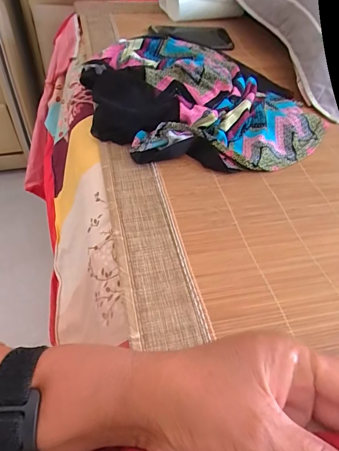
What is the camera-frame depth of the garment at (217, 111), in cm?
43.8
